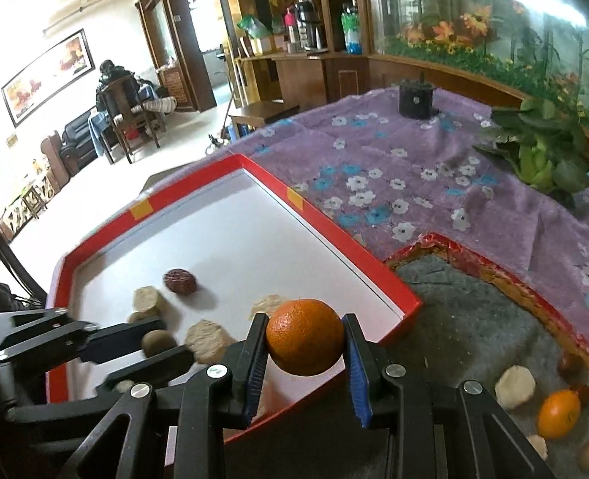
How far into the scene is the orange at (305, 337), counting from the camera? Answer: About 9.1 centimeters
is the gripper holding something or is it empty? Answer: it's holding a round orange fruit.
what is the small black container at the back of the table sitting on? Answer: it's sitting on the purple flowered cloth.
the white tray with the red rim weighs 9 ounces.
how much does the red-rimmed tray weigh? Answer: it weighs 9 ounces.
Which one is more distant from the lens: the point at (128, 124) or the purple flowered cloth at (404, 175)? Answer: The point at (128, 124)
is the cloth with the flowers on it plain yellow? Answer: no, it's purple with white and blue flowers.
